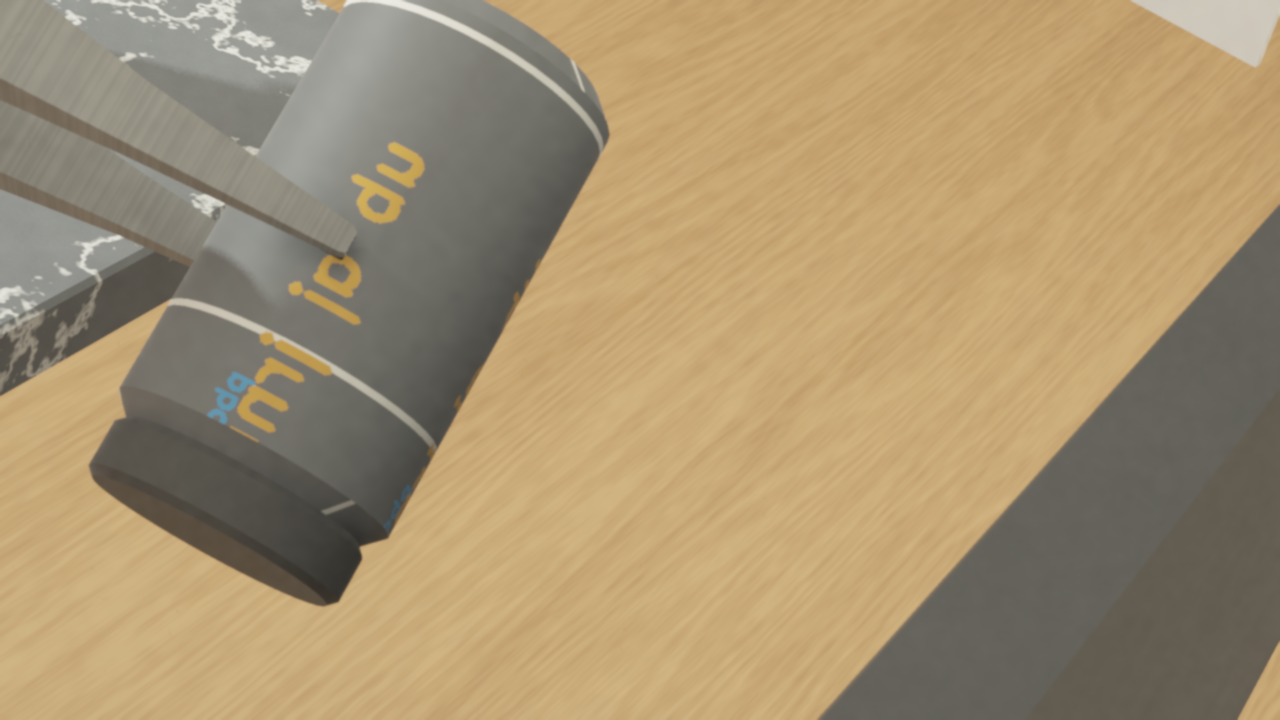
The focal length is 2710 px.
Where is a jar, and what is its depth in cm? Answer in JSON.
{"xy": [377, 340], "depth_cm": 58.7}
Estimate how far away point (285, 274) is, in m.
0.587
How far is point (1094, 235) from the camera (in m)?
3.094
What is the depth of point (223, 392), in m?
0.580
